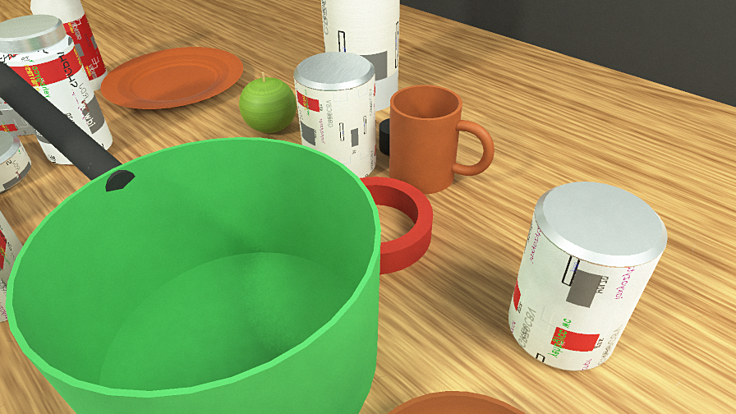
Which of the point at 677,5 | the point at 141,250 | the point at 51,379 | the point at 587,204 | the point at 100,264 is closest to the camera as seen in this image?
the point at 51,379

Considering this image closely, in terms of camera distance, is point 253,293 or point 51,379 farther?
point 253,293

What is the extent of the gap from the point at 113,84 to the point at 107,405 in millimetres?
546

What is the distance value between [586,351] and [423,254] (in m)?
0.149

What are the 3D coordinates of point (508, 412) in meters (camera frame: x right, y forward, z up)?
(0.082, 0.297, -0.120)

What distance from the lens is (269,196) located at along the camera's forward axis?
0.393 m

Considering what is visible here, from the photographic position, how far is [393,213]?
0.473 metres

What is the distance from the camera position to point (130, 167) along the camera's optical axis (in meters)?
0.343

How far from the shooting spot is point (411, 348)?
1.185 ft

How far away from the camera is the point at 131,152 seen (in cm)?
55.9

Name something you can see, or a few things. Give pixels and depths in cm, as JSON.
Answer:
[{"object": "pot", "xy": [199, 277], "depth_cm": 41.2}, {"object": "mug", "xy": [431, 139], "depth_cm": 45.2}, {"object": "plate", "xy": [172, 77], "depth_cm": 68.8}, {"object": "can", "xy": [583, 273], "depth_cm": 28.4}]

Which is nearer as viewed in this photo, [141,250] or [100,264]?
[100,264]

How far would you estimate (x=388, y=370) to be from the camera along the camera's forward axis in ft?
1.142

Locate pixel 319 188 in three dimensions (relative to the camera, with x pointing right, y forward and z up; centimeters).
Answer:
(-3.5, 36.6, 1.3)

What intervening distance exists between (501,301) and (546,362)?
0.061 metres

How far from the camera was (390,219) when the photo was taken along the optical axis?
466mm

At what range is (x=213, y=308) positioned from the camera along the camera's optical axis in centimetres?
38.7

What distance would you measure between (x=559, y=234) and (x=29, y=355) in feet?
0.894
